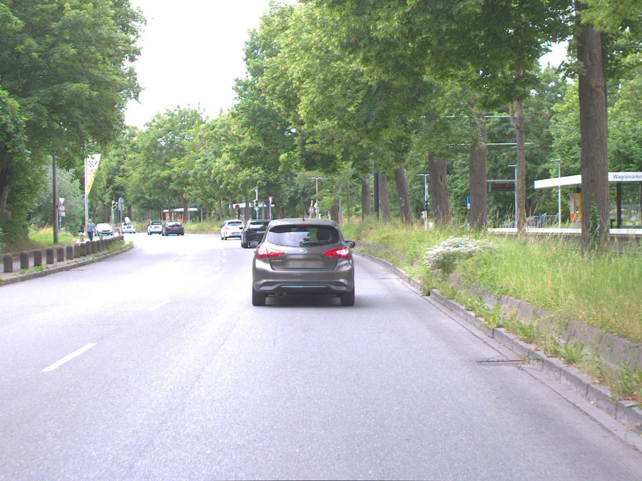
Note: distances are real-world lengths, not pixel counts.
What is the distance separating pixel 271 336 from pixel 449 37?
26.5 feet

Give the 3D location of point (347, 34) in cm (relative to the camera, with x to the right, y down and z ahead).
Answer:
(43, -327, 2191)

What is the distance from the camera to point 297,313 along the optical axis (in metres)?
22.2

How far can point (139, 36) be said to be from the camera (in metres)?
58.1

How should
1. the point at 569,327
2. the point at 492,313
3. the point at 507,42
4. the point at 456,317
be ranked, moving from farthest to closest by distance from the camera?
1. the point at 507,42
2. the point at 456,317
3. the point at 492,313
4. the point at 569,327

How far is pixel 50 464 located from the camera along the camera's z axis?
28.3 feet

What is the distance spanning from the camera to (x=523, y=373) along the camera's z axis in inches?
547

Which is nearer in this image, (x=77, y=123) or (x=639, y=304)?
(x=639, y=304)

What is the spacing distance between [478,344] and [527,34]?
11.9m

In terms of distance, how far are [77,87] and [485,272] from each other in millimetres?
32018

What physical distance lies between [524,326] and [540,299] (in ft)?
5.56

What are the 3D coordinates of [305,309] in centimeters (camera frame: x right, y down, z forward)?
(-26, 115, 2309)

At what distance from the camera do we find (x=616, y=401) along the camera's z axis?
10847 mm

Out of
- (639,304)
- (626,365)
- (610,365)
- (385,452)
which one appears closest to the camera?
(385,452)

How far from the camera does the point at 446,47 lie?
2658 cm

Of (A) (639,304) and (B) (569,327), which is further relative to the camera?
(B) (569,327)

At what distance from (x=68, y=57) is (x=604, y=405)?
43.5 metres

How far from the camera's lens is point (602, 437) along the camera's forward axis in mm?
9804

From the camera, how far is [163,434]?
9.90m

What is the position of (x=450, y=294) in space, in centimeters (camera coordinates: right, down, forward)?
(233, 97, 2482)

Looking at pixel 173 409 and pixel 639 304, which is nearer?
pixel 173 409

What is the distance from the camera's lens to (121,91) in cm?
5408

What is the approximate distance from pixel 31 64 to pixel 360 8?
33112 millimetres
